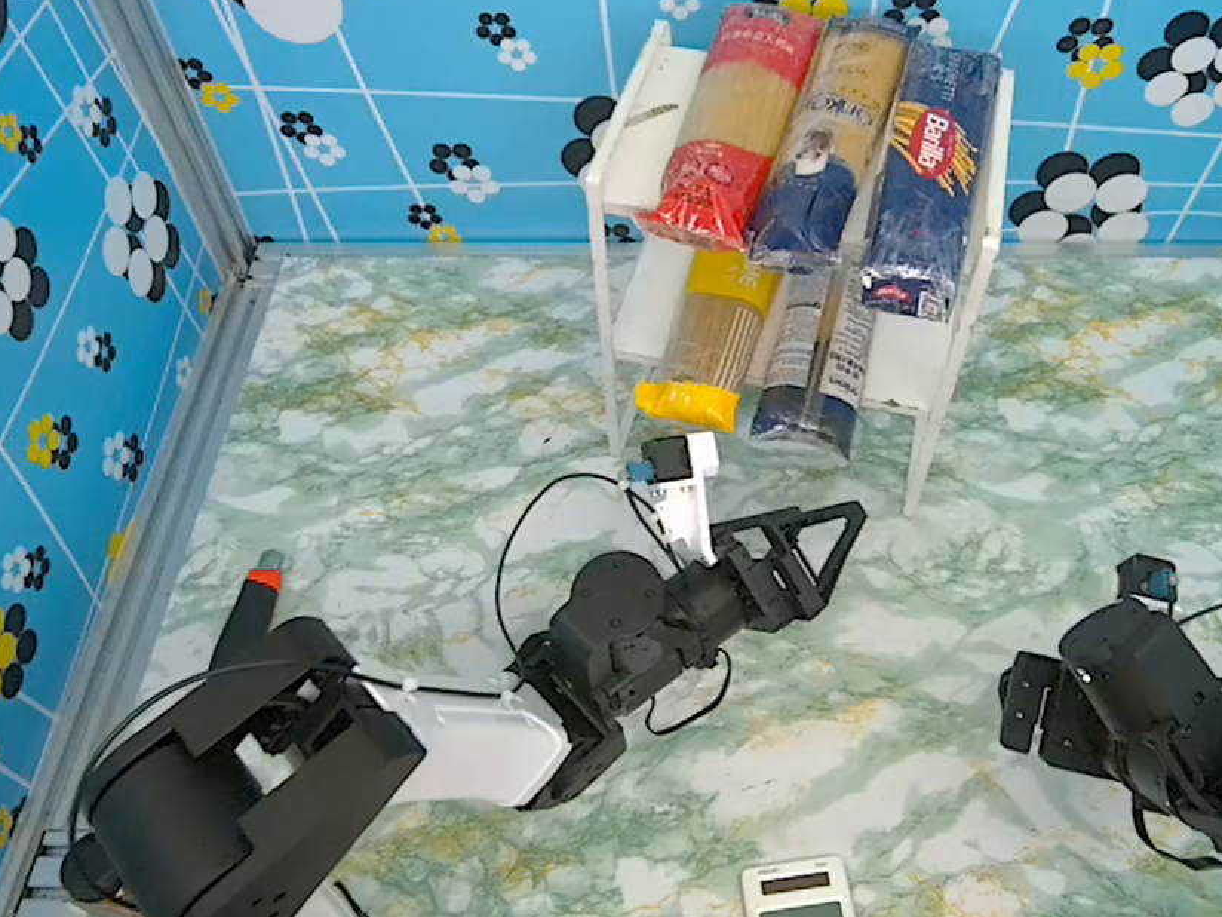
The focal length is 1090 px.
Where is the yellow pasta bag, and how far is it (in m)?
(731, 293), 0.930 m
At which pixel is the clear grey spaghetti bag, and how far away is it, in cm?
(817, 361), 88.1 cm
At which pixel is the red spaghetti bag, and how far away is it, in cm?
(712, 189), 74.2 cm
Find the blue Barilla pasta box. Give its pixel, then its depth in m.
(943, 131), 0.784 m
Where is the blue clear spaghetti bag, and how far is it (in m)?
(814, 208), 0.738 m
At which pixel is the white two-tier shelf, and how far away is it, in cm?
(911, 368), 89.8 cm
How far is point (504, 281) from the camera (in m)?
1.20
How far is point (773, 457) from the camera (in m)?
1.05
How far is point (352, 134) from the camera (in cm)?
115.1
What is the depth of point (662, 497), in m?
0.75
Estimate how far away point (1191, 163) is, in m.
1.17
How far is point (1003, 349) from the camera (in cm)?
113.8
